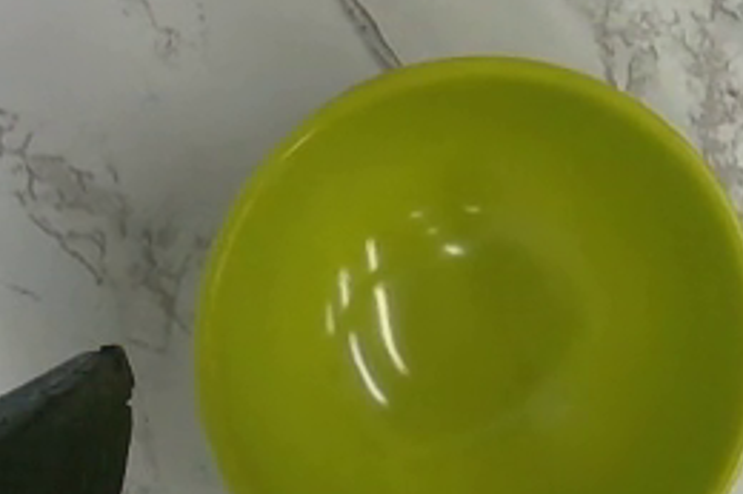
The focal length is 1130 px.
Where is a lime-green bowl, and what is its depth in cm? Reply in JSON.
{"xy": [487, 344], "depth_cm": 26.1}
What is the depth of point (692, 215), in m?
0.23
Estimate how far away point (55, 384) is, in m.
0.13
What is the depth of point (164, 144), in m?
0.26
